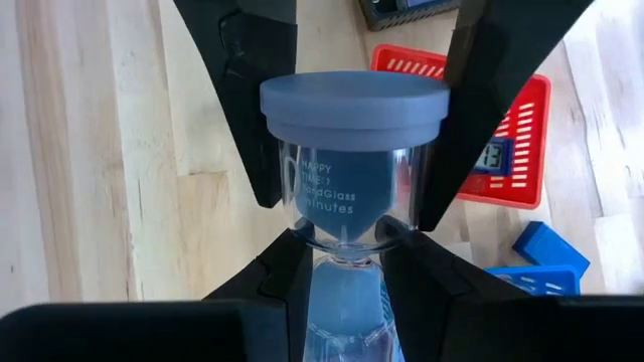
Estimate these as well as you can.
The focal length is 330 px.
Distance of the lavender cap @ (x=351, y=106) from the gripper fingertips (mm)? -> 59 millimeters
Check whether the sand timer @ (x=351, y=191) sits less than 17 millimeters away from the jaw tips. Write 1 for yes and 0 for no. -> 0
